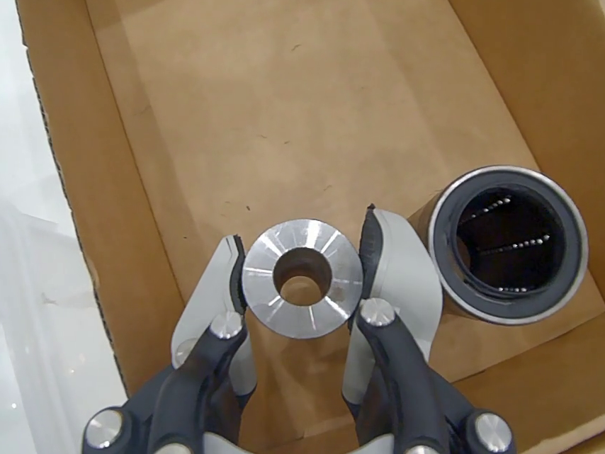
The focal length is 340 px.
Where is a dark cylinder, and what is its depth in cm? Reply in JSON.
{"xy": [503, 236], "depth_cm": 13.3}
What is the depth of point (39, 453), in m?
0.177
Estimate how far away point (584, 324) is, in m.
0.162
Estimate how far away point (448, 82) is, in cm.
18.3
